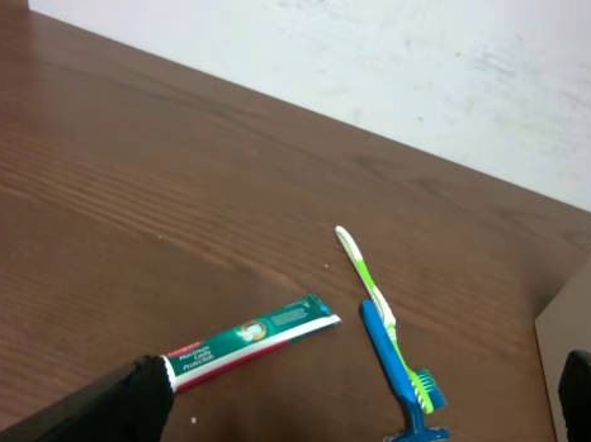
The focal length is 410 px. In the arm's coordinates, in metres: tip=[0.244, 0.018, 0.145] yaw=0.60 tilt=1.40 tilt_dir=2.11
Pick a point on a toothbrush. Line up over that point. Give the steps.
Toothbrush: at (426, 391)
Going straight down, the gripper lands: below the image
Gap right in the image ≈ 0.097 m
Gap up in the image ≈ 0.099 m
Image right, in the arm's axes = (cos(yaw), sin(yaw)) = (cos(0.60), sin(0.60)) = (0.825, 0.565)
Image up, in the arm's axes = (-sin(yaw), cos(yaw)) = (-0.565, 0.825)
Move = gap right * image right + gap up * image up = 0.097 * (0.825, 0.565) + 0.099 * (-0.565, 0.825) = (0.024, 0.136) m
Goal = tip + move = (0.244, 0.018) + (0.024, 0.136) = (0.268, 0.154) m
Length of the move = sqrt(0.024^2 + 0.136^2) = 0.138 m
Lined up before the move (within 0.02 m)? 0.138 >= 0.02, so no
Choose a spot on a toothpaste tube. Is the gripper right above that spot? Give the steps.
Toothpaste tube: at (209, 356)
Going straight down, the gripper lands: below the image
Gap right in the image ≈ -0.043 m
Gap up in the image ≈ 0.090 m
Image right, in the arm's axes = (cos(yaw), sin(yaw)) = (cos(0.60), sin(0.60)) = (0.825, 0.565)
Image up, in the arm's axes = (-sin(yaw), cos(yaw)) = (-0.565, 0.825)
Move = gap right * image right + gap up * image up = -0.043 * (0.825, 0.565) + 0.090 * (-0.565, 0.825) = (-0.086, 0.050) m
Goal = tip + move = (0.244, 0.018) + (-0.086, 0.050) = (0.158, 0.068) m
Length of the move = sqrt((-0.086)^2 + 0.050^2) = 0.099 m
Lined up (within 0.02 m)? 0.099 >= 0.02, so no
